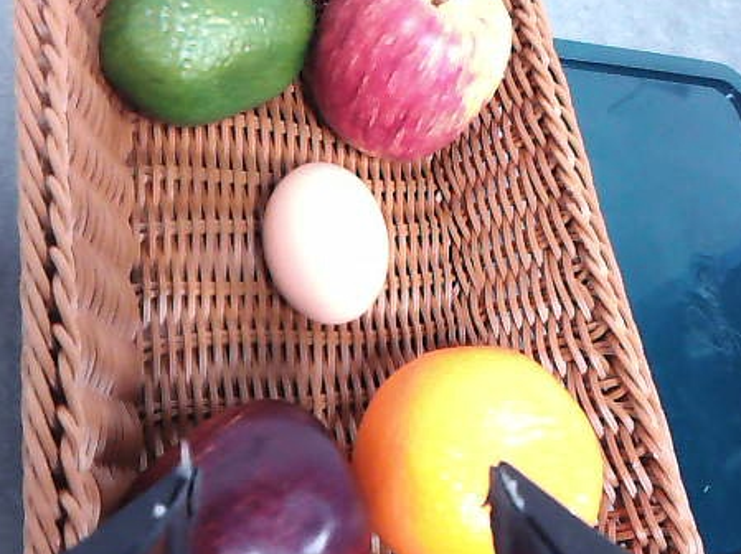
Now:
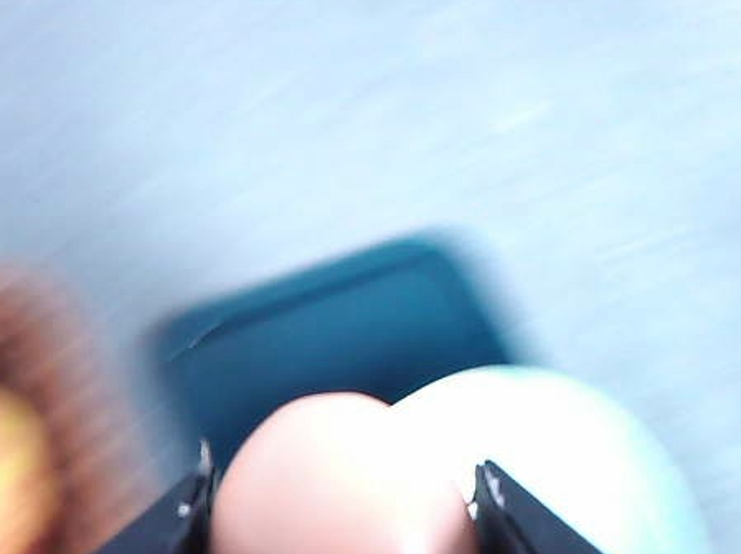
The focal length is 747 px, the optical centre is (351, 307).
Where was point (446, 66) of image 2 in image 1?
out of view
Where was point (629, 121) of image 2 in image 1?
out of view
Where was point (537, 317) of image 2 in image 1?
out of view
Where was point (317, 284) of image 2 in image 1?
[646, 68]
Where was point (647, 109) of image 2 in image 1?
out of view
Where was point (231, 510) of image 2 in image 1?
moved
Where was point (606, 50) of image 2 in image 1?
out of view
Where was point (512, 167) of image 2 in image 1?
out of view
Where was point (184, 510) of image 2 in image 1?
on the gripper
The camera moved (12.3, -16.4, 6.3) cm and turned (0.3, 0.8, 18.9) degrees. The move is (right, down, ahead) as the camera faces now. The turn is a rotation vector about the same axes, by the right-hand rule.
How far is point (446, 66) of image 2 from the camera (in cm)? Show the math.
Match in image 1: out of view, so can't triangulate
Depth by eye ~ 45.9 cm
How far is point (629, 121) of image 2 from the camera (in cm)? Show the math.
Match in image 1: out of view, so can't triangulate
Depth by eye ~ 47.6 cm
